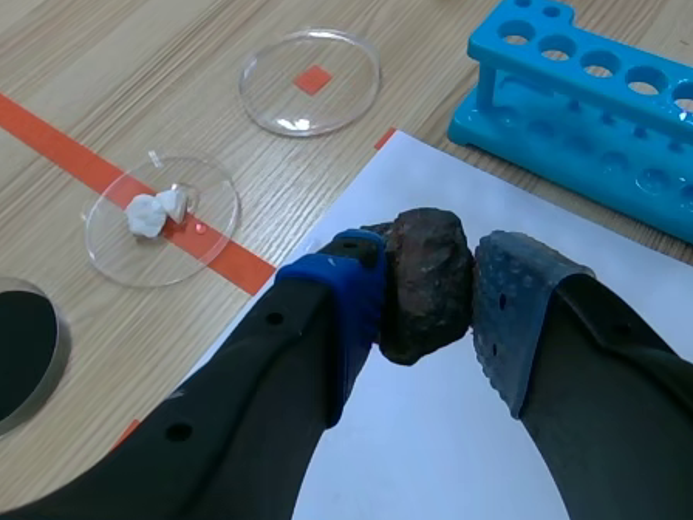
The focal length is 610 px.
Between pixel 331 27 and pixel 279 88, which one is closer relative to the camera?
pixel 279 88

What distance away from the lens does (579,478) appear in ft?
0.34

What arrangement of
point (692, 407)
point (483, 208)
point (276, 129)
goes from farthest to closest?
point (276, 129)
point (483, 208)
point (692, 407)

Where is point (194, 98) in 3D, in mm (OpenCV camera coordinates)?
(-101, -107, 405)

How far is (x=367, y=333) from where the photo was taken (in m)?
0.13

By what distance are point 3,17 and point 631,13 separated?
0.47 meters

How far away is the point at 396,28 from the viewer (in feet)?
1.37

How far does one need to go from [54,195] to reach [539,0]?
30.1 cm

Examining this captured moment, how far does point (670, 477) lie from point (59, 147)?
0.40m

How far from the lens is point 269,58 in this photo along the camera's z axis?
1.365 feet

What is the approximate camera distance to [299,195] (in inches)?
13.95

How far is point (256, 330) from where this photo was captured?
9.8cm

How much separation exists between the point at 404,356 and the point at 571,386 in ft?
0.14

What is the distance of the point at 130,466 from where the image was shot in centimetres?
7.0

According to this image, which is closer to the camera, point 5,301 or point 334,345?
point 334,345

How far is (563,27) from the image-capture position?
0.966ft

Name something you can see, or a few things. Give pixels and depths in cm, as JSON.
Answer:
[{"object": "mineral", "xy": [421, 279], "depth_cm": 12.8}]

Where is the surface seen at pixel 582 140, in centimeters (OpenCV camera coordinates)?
(13.1, -6.7, 33.3)
